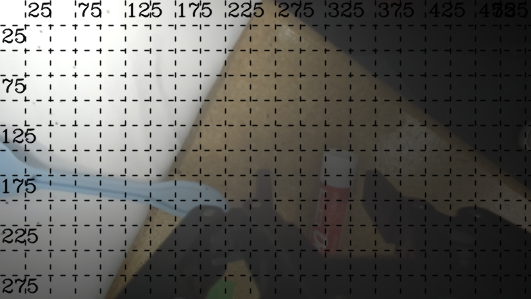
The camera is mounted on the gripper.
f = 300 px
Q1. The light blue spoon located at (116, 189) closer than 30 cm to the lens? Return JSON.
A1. {"result": true}

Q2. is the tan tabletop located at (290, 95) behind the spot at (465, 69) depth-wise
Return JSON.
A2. {"result": false}

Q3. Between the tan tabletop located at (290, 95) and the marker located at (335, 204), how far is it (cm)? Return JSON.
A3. {"result_cm": 5.8}

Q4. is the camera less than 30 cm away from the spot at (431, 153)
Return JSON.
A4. {"result": true}

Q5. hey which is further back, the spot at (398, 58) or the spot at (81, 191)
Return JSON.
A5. {"result": "spot at (398, 58)"}

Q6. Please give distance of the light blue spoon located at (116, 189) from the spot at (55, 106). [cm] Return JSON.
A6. {"result_cm": 4.7}

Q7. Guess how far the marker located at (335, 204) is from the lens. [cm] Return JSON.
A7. {"result_cm": 14.9}

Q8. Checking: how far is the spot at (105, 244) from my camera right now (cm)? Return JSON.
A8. {"result_cm": 16.3}

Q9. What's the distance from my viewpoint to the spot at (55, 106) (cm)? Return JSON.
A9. {"result_cm": 14.1}

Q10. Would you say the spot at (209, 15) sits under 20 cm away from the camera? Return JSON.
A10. {"result": true}

